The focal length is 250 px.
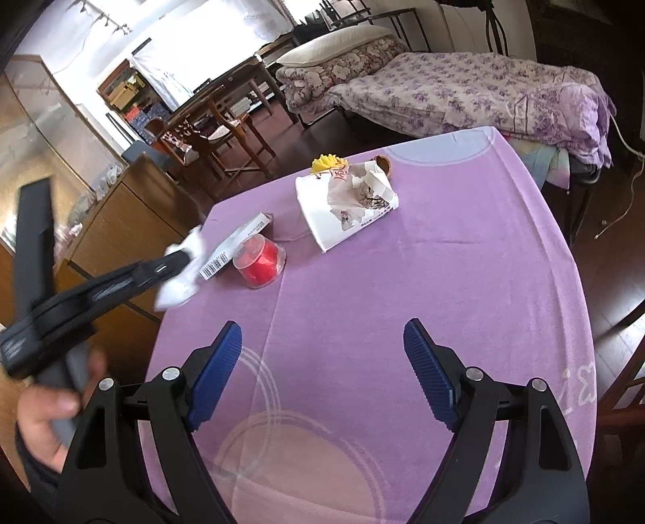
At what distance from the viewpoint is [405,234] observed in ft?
0.678

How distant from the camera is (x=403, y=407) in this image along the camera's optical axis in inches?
5.19

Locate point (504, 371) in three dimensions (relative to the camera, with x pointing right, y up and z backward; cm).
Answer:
(11.3, -7.1, -11.3)

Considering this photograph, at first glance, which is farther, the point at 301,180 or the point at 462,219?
the point at 301,180

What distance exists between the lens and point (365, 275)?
203 millimetres

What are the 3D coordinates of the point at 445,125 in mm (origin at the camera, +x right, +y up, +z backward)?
(362, 395, -596)

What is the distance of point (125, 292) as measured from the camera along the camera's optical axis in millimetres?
102

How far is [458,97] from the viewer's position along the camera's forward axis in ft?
1.759

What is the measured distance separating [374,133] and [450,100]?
2.503 feet

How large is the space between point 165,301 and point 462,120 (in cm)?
75.8

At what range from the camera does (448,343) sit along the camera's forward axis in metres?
0.142

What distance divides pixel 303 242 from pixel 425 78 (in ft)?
3.559

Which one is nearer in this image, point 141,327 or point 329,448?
point 329,448

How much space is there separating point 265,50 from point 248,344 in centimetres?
346.8

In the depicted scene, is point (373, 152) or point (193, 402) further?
point (373, 152)

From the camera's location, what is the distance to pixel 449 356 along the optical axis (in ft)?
0.259

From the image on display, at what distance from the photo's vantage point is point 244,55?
2228 millimetres

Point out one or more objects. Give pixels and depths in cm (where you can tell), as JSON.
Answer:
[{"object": "torn white paper bag", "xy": [343, 202], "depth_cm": 22.0}, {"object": "tissue", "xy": [177, 288], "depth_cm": 17.6}, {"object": "brown shell", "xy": [383, 163]}, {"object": "purple tablecloth", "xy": [444, 262], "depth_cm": 17.6}, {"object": "yellow scrap", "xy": [327, 162], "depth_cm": 26.4}, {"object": "cup", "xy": [260, 262], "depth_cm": 23.8}]
